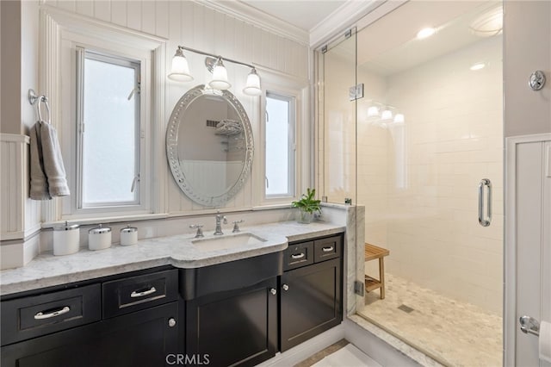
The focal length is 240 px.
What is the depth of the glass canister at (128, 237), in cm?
151.7
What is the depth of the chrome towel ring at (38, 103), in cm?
128.6
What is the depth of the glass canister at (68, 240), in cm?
132.4
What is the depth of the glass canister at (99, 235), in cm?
141.2
